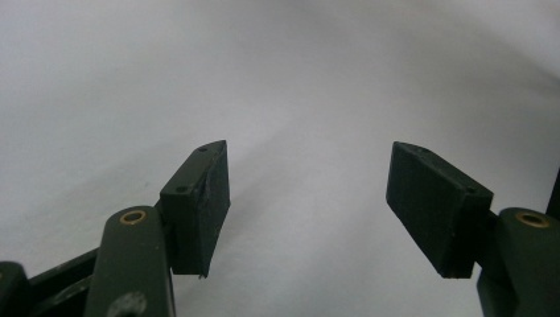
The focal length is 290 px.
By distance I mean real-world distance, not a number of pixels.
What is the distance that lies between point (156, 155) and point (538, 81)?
36.0 centimetres

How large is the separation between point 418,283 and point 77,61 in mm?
214

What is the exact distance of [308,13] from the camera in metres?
0.219

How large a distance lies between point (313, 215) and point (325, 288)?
36mm

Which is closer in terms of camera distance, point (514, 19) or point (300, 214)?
point (300, 214)

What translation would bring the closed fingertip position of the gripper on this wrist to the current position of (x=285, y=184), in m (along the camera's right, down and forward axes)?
(-0.007, 0.012, 0.043)

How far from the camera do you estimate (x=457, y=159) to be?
0.204m

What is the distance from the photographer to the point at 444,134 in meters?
0.210

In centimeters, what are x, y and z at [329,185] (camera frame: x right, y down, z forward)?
(2.8, 1.5, 16.2)

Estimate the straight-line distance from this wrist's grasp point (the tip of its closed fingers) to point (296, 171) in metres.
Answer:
0.048

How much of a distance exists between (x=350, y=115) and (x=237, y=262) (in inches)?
4.58

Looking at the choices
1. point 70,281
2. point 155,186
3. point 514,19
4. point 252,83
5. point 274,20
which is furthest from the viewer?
point 514,19

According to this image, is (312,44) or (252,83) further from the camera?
(312,44)

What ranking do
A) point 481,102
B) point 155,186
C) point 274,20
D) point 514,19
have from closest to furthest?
point 155,186
point 274,20
point 481,102
point 514,19

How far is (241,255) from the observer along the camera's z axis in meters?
0.132

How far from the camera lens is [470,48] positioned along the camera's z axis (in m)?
0.274

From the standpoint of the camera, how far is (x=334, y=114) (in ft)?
0.608

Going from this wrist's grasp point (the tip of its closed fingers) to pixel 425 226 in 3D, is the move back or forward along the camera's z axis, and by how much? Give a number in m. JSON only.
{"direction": "back", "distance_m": 0.029}

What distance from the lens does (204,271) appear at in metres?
0.074

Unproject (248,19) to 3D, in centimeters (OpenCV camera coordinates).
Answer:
(-2.1, -9.6, 19.7)

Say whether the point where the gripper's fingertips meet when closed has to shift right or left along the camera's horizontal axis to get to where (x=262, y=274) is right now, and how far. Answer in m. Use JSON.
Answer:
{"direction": "left", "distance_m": 0.018}

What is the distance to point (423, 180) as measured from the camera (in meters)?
0.085

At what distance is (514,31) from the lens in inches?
12.44

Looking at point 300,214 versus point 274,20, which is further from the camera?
point 274,20

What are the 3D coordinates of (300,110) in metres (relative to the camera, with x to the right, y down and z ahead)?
(0.013, -0.030, 0.178)

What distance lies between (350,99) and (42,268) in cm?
18.3
